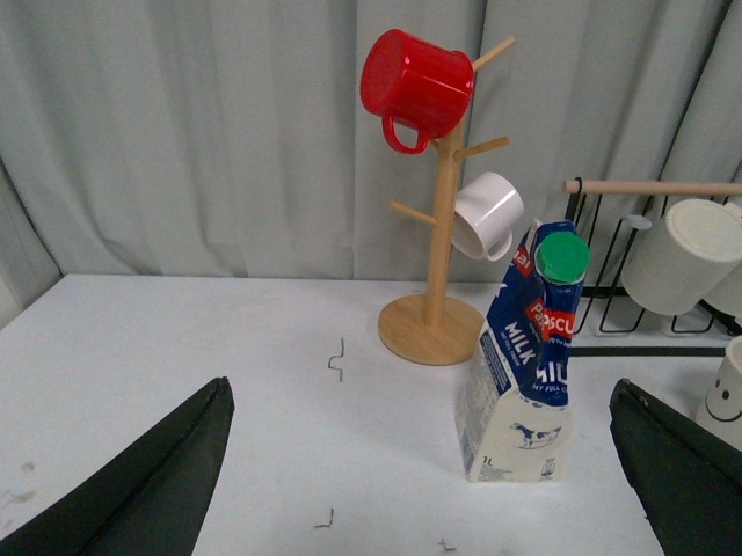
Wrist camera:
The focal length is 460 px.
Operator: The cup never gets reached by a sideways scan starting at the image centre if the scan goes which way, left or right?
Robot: Left
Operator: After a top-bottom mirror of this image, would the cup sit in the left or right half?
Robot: Right
